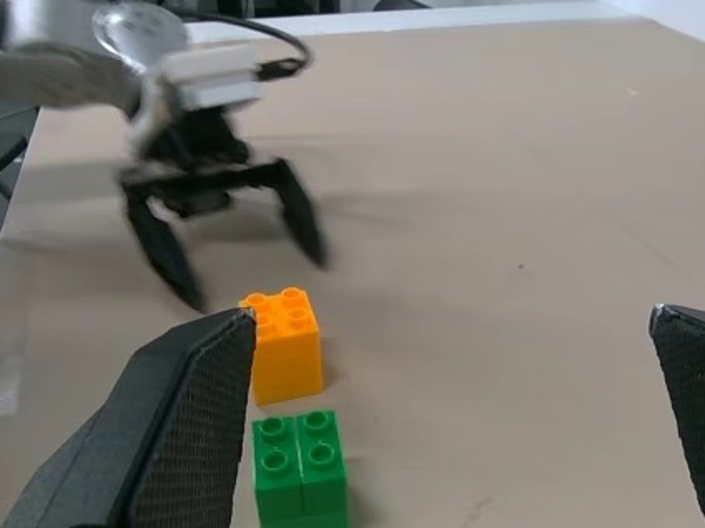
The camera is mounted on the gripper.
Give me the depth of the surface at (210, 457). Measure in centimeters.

8.2

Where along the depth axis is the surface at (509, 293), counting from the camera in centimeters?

35.8

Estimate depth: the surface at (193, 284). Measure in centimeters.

35.4

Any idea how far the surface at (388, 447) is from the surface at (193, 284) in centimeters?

14.4

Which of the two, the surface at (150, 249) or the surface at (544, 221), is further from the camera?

surface at (544, 221)

